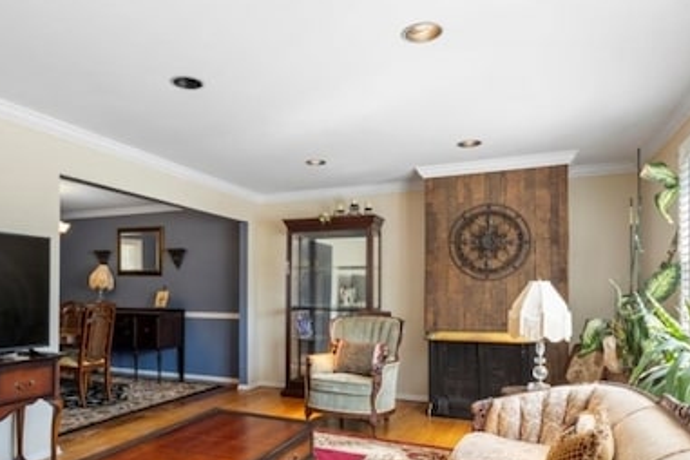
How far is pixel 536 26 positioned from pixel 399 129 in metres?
1.52

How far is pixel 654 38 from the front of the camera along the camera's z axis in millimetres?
2774

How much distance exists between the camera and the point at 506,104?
3.57 meters

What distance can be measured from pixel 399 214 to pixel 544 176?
149 cm

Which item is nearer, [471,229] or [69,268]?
[471,229]

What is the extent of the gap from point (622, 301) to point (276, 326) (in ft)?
12.1

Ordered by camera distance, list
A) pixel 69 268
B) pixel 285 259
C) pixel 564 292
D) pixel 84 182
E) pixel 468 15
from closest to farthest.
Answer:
pixel 468 15 < pixel 84 182 < pixel 564 292 < pixel 285 259 < pixel 69 268

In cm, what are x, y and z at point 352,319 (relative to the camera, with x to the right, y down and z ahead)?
(5, 88, 487)

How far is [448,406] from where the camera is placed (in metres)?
4.73

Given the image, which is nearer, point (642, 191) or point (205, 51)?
point (205, 51)

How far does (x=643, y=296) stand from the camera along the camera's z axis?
3.96 metres

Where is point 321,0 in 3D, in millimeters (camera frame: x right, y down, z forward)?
(-115, -948, 2276)

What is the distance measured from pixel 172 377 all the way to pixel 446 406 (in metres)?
3.76

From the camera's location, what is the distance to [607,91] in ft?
11.3

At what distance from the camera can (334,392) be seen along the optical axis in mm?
4214

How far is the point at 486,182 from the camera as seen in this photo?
5.06m

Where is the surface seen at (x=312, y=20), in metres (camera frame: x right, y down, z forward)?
(-0.16, -0.93, 2.42)

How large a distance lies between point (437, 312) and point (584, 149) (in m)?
1.88

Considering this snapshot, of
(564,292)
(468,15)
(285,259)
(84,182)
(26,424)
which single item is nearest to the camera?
(468,15)

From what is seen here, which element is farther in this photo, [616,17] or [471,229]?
[471,229]

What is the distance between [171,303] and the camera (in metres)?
6.77

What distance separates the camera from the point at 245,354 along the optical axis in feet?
19.8

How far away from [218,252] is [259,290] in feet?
2.79
